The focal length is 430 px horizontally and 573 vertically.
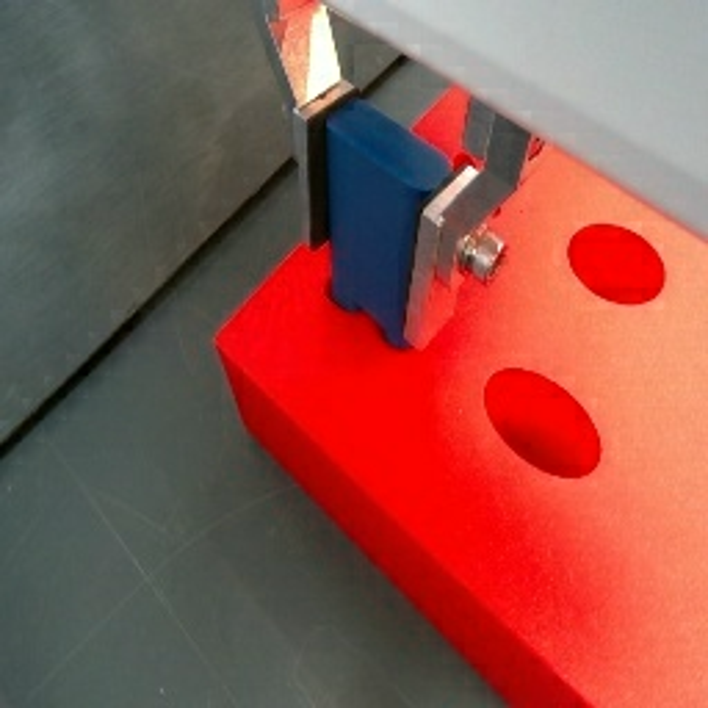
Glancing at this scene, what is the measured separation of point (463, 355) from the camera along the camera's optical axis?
0.147m

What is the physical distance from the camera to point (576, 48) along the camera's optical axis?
6.0 cm

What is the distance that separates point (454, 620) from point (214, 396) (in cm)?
13.0

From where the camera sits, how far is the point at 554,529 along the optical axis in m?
0.117

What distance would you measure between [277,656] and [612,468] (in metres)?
0.118

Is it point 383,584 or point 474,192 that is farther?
point 383,584

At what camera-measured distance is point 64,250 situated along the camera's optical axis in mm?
214

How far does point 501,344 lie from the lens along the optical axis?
14.8 cm

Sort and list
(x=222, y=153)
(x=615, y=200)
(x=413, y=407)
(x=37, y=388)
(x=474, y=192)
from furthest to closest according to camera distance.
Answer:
(x=222, y=153), (x=37, y=388), (x=615, y=200), (x=413, y=407), (x=474, y=192)

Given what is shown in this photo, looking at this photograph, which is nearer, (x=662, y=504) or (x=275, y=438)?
(x=662, y=504)

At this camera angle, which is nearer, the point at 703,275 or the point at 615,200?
the point at 703,275

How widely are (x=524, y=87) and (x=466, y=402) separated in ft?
0.275

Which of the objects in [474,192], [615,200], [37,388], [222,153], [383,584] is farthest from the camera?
[222,153]

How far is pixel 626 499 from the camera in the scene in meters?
0.120

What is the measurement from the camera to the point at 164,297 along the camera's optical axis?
241mm

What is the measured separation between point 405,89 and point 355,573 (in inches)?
10.97

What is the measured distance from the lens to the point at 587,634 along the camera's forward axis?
0.104 m

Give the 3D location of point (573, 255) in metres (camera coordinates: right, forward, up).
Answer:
(0.095, 0.180, 0.032)

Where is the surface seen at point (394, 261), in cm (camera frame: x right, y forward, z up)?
(1.4, 12.9, 2.1)

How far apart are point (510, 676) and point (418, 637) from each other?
35 millimetres

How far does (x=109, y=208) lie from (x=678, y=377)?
0.837 ft

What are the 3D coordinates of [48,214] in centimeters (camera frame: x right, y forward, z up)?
(-14.6, 21.1, 5.3)

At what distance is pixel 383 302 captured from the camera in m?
0.143
